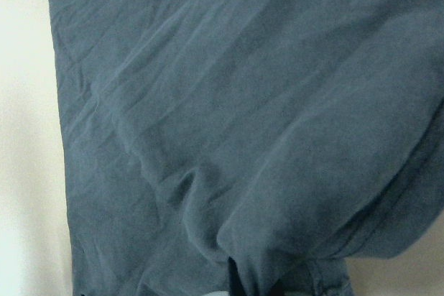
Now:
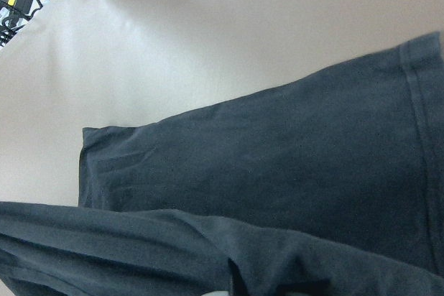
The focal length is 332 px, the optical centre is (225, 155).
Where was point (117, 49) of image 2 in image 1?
out of view
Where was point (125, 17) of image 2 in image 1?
out of view
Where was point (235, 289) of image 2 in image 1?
on the gripper
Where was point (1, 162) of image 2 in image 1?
out of view
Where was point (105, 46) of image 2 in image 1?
out of view
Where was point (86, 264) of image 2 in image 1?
out of view
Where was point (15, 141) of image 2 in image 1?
out of view
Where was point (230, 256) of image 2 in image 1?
moved
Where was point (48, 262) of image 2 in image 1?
out of view
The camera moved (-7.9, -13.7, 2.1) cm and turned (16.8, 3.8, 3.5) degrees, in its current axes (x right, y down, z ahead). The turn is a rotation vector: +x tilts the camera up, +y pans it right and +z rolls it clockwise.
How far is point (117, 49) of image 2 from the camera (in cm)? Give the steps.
In image 1: out of view, so can't triangulate
Depth by eye: about 46.2 cm
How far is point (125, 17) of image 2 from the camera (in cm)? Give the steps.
In image 1: out of view, so can't triangulate
Depth by eye: about 47.5 cm
